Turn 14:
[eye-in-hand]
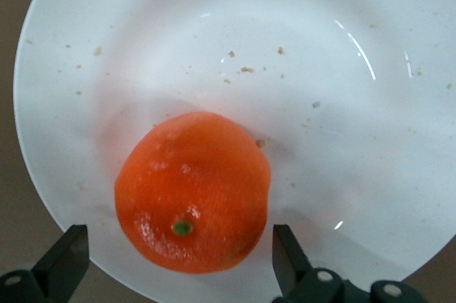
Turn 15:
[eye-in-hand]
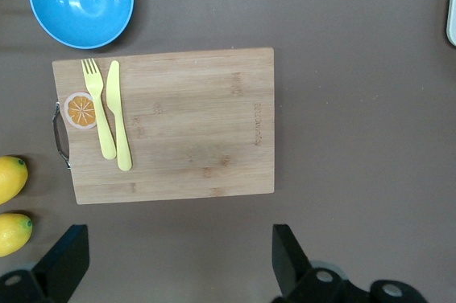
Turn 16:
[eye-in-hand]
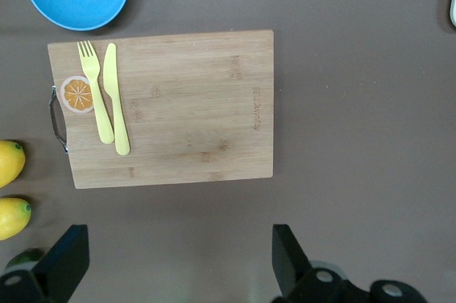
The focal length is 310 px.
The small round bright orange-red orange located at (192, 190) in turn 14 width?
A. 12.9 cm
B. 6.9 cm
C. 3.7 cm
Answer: B
